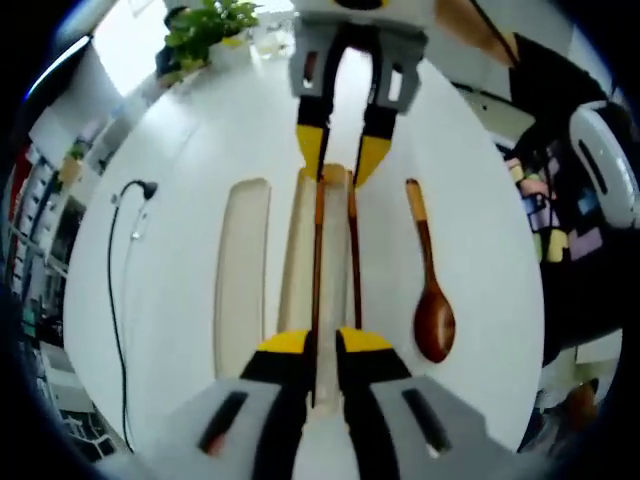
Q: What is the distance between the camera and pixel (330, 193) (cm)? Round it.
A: 22 cm
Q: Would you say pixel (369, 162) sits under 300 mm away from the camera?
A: yes
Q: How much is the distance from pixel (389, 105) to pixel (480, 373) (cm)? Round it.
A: 24 cm
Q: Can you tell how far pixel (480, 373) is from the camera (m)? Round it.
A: 0.12 m
